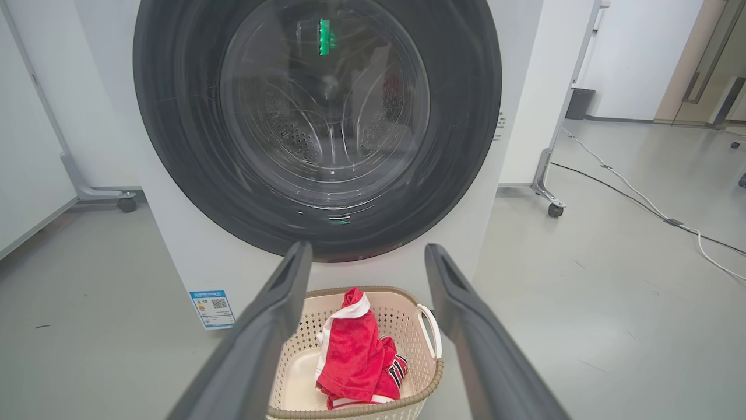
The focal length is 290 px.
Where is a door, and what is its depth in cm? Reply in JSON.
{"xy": [317, 116], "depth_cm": 43.5}
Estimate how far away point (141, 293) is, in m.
0.711
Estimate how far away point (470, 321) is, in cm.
7.0
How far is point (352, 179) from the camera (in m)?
0.484
